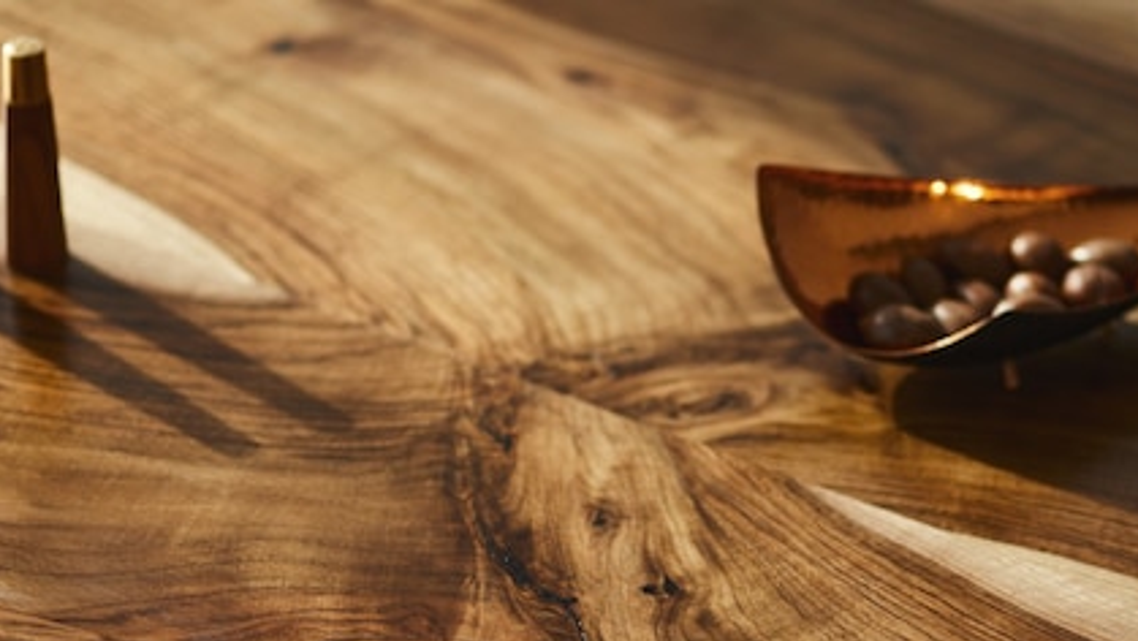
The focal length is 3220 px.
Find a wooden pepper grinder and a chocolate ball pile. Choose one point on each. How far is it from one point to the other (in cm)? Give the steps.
Wooden pepper grinder: at (31, 167), depth ≈ 147.6 cm
Chocolate ball pile: at (987, 286), depth ≈ 150.9 cm
Gap across the image ≈ 44.5 cm
Depth gap = 150.9 - 147.6 = 3.3 cm
Straight-line distance = √(gap across the image² + depth gap²) = √(44.5² + 3.3²) = 44.6 cm
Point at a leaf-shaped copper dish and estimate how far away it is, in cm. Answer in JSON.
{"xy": [976, 215], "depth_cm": 156.0}
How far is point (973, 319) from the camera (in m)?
1.485
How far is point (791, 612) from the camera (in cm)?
134.4
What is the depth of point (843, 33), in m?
1.801
